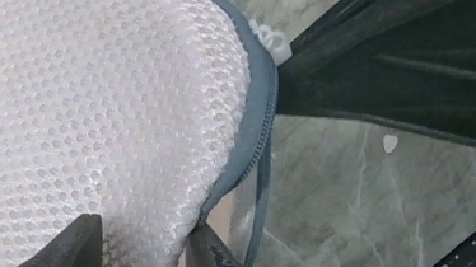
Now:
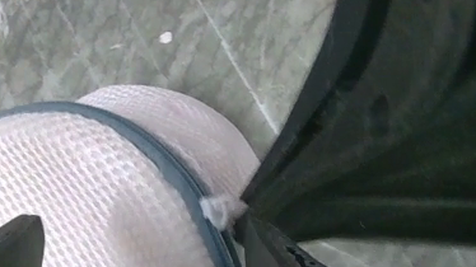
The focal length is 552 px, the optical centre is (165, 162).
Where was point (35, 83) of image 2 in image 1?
out of view
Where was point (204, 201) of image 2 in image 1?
moved
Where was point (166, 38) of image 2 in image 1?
out of view
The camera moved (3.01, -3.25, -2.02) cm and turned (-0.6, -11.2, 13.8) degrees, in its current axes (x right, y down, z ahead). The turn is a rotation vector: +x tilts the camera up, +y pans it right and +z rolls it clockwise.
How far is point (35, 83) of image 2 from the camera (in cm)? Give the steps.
Match in image 1: out of view, so can't triangulate
Depth ≈ 32.9 cm
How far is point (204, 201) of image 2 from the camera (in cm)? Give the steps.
Match in image 1: it moved, so can't triangulate
Depth ≈ 16.5 cm
